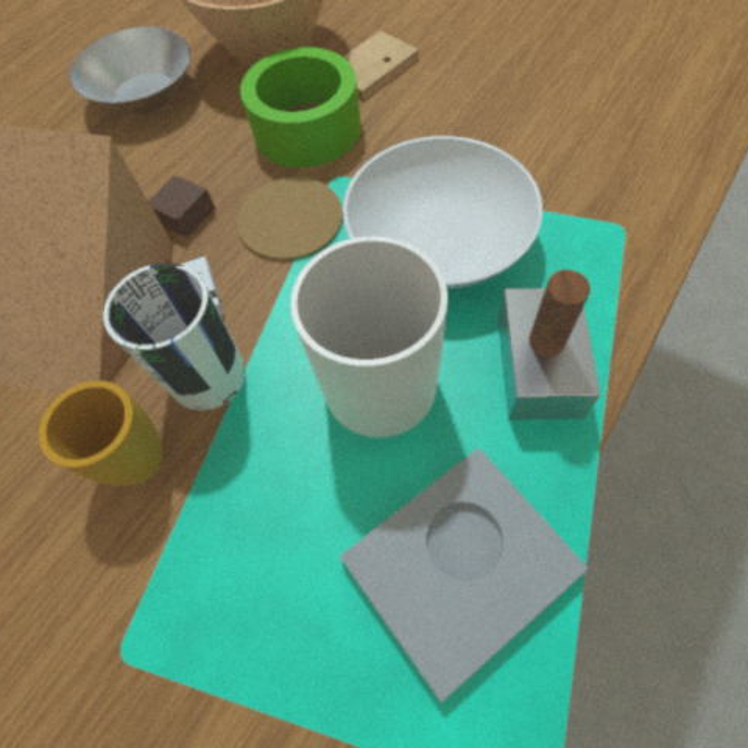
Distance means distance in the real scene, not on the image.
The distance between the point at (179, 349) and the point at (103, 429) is 3.8 inches.
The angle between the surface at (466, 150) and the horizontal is 64 deg.
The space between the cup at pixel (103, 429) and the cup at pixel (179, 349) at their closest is 0.7 inches.
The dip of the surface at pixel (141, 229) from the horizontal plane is 90 deg.
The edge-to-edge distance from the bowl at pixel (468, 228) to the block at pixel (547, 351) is 0.6 inches.
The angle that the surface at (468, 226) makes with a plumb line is 90 deg.
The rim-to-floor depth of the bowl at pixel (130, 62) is 1.2 inches.
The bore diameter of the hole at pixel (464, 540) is 1.8 inches.
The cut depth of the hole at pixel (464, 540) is 0.3 inches.
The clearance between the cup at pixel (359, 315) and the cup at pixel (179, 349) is 2.2 inches.
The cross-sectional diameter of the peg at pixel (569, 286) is 0.9 inches.
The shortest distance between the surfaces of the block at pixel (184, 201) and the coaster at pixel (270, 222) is 1.0 inches.
